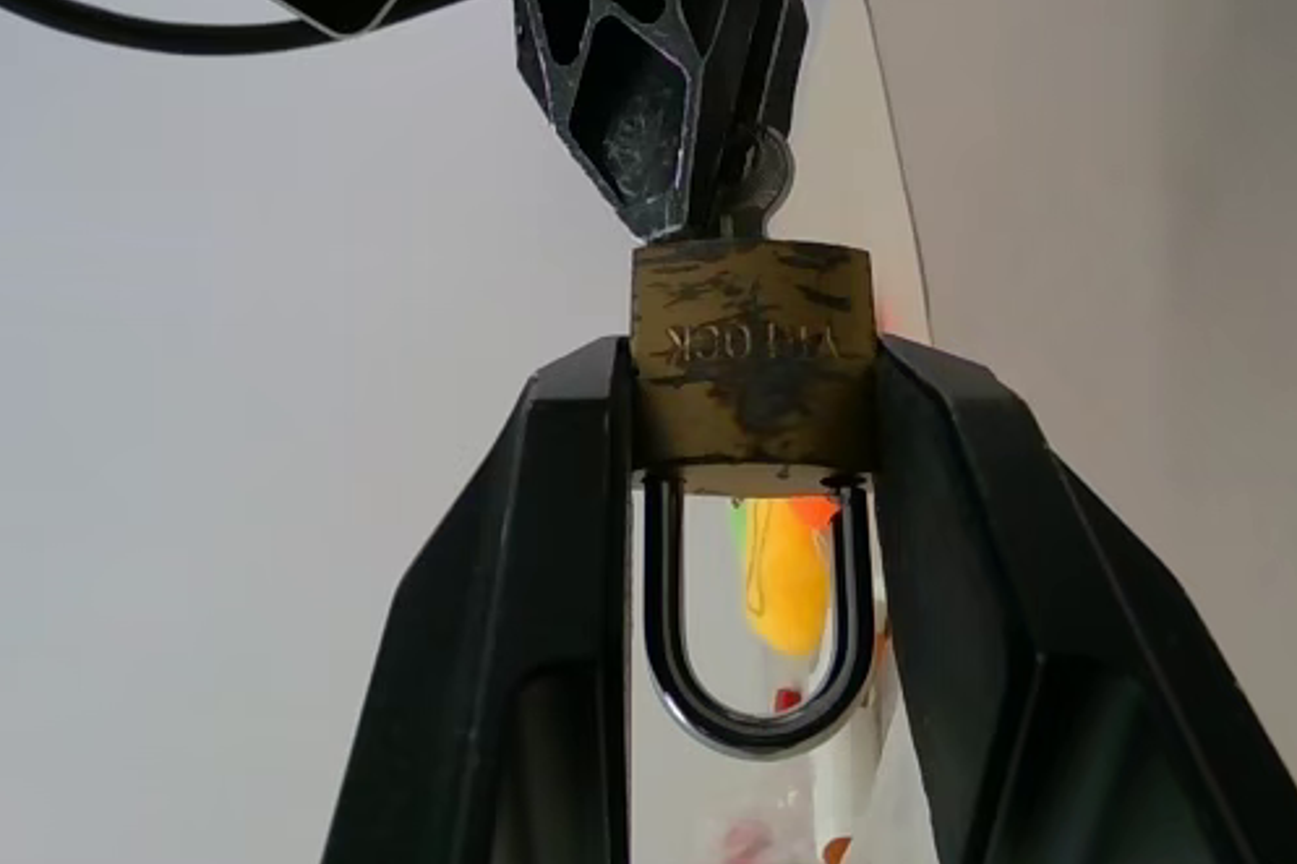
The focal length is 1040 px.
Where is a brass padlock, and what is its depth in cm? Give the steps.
Location: (752, 343)
Edges: (638, 368), (872, 368)
Apparent size = 872 - 638 = 234 px
Actual size ≈ 2.1 cm
Distance from the camera = focal length · actual size / apparent size = 1040 · 2.1 / 234 = 9.3 cm
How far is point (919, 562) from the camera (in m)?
0.082
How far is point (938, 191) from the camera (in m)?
0.432
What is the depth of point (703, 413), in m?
0.088
